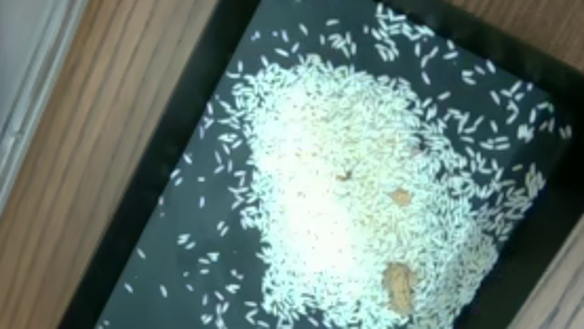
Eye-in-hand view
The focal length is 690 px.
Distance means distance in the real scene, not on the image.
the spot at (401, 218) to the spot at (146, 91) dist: 14.9 centimeters
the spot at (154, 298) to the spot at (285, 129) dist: 11.9 centimeters
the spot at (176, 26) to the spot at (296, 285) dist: 15.1 centimeters
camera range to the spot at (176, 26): 35.8 centimeters
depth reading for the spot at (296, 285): 36.3 centimeters
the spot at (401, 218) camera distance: 35.2 centimeters
